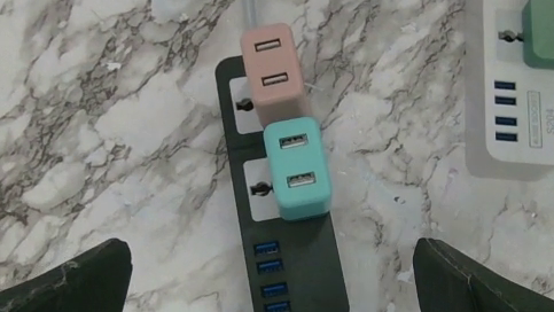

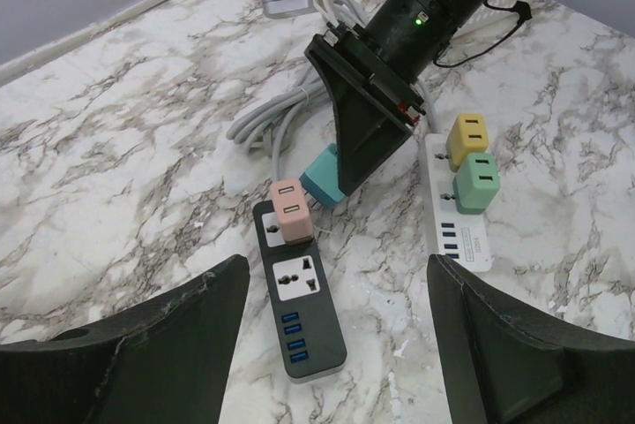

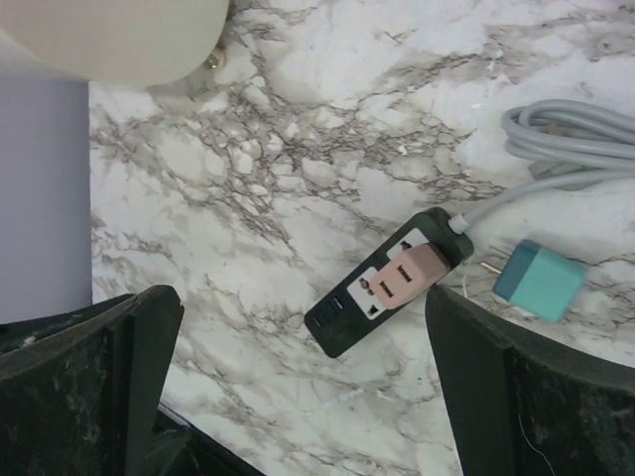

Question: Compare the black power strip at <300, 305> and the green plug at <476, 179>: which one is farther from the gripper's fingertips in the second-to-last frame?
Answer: the green plug

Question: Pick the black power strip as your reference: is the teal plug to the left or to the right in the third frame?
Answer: right

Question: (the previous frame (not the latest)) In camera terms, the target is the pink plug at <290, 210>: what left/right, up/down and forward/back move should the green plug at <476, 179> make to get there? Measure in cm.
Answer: 15.6 cm to the left; 2.7 cm down; 3.1 cm back

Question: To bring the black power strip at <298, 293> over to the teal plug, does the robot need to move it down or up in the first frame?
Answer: up

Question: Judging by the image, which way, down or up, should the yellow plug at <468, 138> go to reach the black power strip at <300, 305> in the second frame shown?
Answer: down

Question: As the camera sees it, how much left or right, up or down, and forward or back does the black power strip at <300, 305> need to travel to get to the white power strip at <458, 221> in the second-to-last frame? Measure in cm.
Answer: 14.2 cm to the right; 6.7 cm up; 5.2 cm forward

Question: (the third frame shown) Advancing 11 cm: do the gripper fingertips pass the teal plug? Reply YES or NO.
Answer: YES

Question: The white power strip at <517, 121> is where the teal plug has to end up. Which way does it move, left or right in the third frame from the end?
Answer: right

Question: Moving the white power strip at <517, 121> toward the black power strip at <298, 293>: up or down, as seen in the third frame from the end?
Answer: down

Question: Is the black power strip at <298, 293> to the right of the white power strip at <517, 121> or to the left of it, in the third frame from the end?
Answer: left

